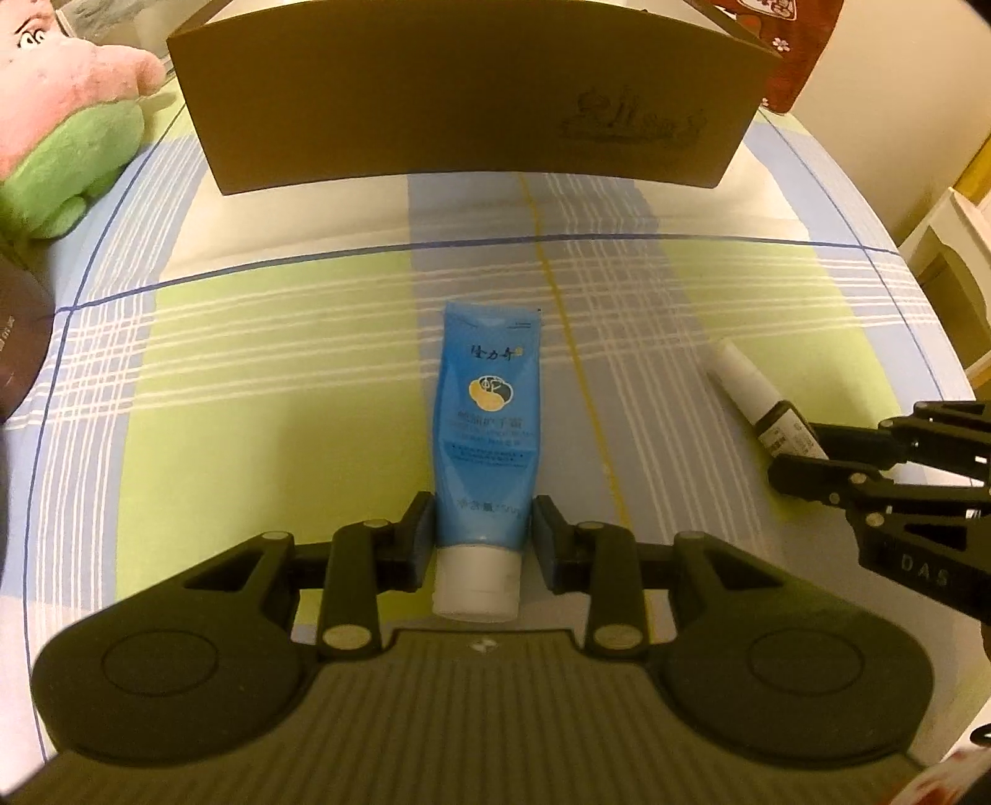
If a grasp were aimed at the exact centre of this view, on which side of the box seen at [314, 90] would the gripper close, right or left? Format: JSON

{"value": "right"}

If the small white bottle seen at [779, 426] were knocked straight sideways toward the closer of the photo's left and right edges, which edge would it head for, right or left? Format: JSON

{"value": "right"}

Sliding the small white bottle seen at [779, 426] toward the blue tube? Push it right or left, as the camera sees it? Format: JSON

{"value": "left"}

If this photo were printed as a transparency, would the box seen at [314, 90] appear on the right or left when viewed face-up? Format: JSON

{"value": "left"}

